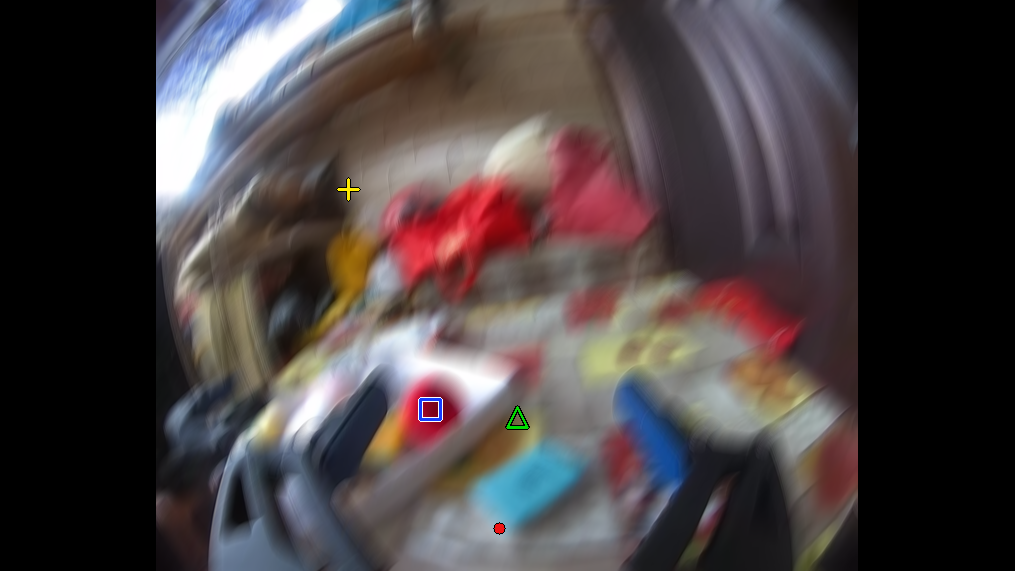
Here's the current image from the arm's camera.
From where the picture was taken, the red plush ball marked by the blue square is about 232 mm away.
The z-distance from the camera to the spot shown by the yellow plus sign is 1070 mm.
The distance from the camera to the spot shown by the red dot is 146 mm.
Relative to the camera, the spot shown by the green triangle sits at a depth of 283 mm.
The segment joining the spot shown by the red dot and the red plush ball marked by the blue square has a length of 127 mm.
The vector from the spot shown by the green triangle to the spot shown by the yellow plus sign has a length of 1274 mm.
